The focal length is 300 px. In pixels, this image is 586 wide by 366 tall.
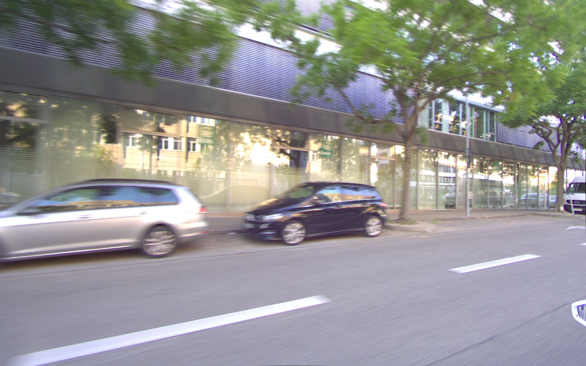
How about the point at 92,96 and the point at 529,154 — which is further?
the point at 529,154

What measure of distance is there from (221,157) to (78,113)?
186 inches

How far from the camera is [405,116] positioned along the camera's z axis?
35.5ft

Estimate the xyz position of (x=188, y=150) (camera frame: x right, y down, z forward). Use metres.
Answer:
(-5.78, -1.78, 16.26)

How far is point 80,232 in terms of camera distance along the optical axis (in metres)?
5.29

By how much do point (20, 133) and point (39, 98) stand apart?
553 cm

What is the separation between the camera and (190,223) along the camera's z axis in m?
6.28

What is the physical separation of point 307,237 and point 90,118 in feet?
25.8

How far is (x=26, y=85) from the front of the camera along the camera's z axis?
8.69 metres

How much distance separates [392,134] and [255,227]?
10570mm

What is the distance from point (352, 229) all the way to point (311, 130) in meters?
6.13

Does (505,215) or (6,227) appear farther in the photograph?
(505,215)

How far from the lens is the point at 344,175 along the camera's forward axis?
1487 cm

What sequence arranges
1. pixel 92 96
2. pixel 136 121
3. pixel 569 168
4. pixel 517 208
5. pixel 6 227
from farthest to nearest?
1. pixel 569 168
2. pixel 517 208
3. pixel 136 121
4. pixel 92 96
5. pixel 6 227

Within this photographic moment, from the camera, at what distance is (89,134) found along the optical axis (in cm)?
969

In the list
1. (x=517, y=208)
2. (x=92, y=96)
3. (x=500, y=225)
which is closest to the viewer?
(x=92, y=96)

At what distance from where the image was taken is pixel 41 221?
5.01 m

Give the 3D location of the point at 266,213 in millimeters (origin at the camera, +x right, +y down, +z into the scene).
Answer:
(-693, 660, 7374)

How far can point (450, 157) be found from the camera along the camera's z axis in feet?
68.4

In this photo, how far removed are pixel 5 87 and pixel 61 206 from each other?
235 inches

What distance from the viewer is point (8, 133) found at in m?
11.5

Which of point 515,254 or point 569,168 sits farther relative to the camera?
point 569,168

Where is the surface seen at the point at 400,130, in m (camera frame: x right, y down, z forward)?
(4.29, -2.12, 12.25)
